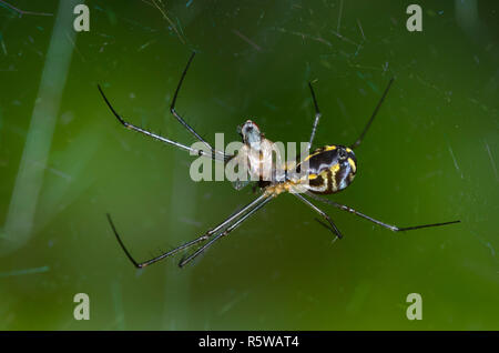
> Tell me the distance between the camera and the spider. Answer in inches.
~1.8 inches
> Tell me the distance between the camera and the point at (196,197). Answer in inches.
~2.1 inches
> Tell me the distance between the camera and the point at (348,10). Answer in inches.
~1.8 inches
> Tell me the distance between the camera and the point at (38,162). Answer in inches.
~1.9 inches
> Tell me the distance between the camera and the point at (279,276). Answer in inches.
~2.0 inches
